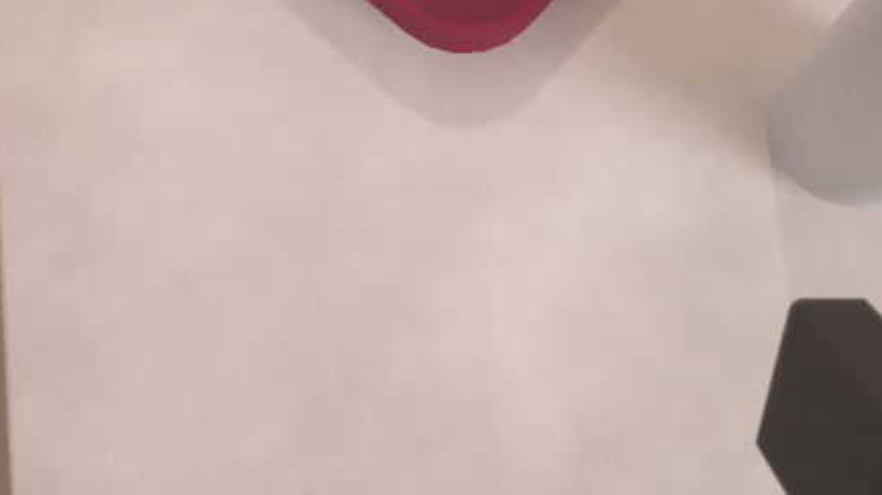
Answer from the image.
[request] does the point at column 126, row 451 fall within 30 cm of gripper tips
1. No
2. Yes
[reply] 2.
